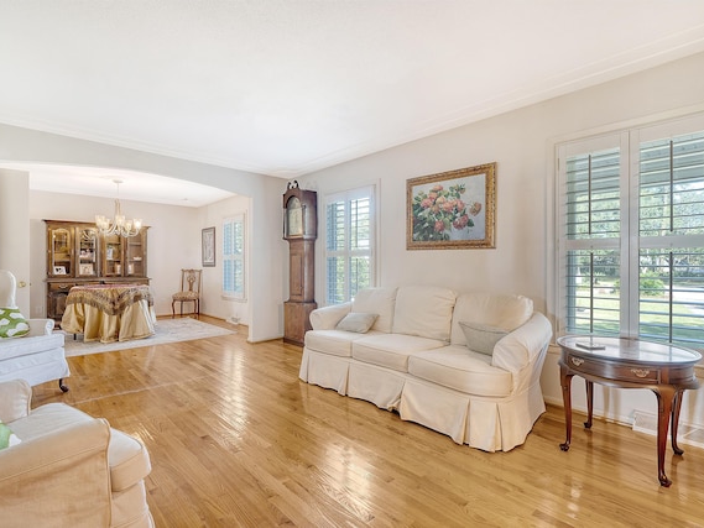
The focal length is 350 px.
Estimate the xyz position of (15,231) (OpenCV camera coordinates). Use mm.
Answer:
(-3896, -372, 3899)

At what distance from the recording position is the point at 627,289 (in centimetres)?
270

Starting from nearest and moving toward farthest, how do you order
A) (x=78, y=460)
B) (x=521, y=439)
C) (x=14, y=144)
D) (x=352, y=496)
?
(x=78, y=460), (x=352, y=496), (x=521, y=439), (x=14, y=144)

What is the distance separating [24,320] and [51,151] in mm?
1776

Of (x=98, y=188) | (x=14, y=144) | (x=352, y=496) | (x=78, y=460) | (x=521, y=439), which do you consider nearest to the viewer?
(x=78, y=460)

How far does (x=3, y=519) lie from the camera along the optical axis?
37.8 inches

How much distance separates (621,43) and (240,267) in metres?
6.45

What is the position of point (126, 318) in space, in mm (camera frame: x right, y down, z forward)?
(-3480, 840, 5279)

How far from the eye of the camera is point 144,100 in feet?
9.86

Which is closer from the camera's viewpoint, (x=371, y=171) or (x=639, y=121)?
(x=639, y=121)

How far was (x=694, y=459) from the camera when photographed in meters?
2.24

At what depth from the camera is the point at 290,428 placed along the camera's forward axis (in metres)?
2.58

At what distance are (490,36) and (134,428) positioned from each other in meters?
3.64

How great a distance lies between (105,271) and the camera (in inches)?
276

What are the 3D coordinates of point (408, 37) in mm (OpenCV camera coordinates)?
(355, -1431, 2245)

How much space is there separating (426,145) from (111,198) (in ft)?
22.3

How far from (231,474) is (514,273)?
2733 mm

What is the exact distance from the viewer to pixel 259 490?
73.6 inches

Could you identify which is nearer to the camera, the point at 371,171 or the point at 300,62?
the point at 300,62

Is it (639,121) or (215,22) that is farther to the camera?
(639,121)

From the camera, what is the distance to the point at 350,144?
13.7 feet

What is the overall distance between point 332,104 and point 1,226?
3946 millimetres

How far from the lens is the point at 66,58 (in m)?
2.36
